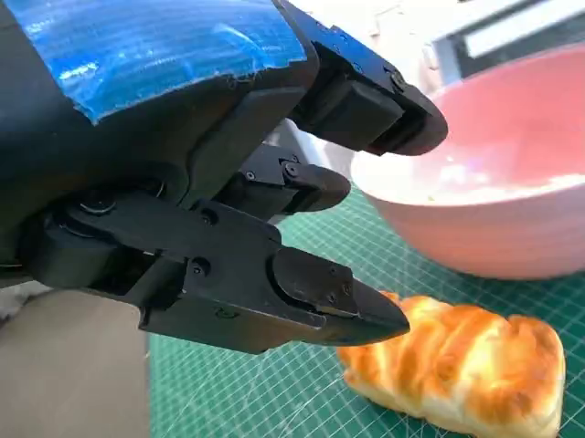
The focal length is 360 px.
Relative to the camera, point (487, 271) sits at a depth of 0.208 meters.
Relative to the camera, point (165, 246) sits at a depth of 0.067 meters.
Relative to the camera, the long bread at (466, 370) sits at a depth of 0.156 meters.
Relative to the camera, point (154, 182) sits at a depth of 0.068 meters.
